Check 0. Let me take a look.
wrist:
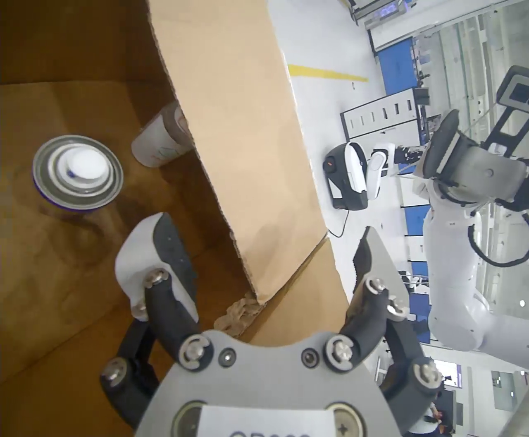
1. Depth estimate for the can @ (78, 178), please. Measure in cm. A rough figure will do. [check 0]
The depth of the can @ (78, 178) is 10 centimeters.
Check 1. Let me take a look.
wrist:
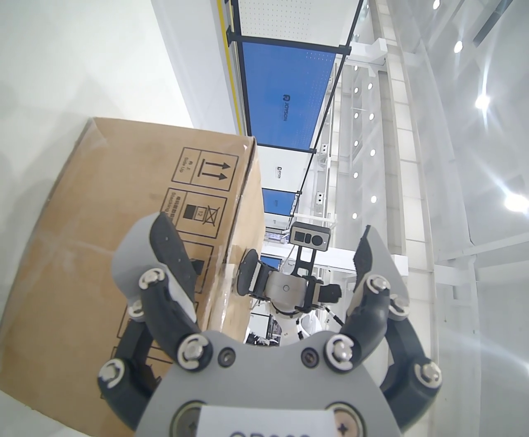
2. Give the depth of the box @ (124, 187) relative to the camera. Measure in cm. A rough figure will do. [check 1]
The box @ (124, 187) lies at roughly 16 centimeters from the camera.
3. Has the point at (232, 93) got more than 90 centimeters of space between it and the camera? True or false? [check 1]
True.
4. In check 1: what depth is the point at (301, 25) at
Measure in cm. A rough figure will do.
The point at (301, 25) is at a depth of 166 centimeters.
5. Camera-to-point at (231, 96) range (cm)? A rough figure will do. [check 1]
Relative to the camera, the point at (231, 96) sits at a depth of 223 centimeters.
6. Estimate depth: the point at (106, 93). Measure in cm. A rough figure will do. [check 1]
The camera sees the point at (106, 93) at a depth of 19 centimeters.
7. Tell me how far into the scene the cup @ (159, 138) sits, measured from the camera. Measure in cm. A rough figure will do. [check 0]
Measured from the camera, the cup @ (159, 138) is 17 centimeters away.
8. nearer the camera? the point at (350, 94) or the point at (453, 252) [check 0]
Of the point at (453, 252) and the point at (350, 94), the one nearer the lens is the point at (453, 252).
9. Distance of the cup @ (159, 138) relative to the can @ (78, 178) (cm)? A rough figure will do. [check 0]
The actual distance between the can @ (78, 178) and the cup @ (159, 138) is close to 8 centimeters.
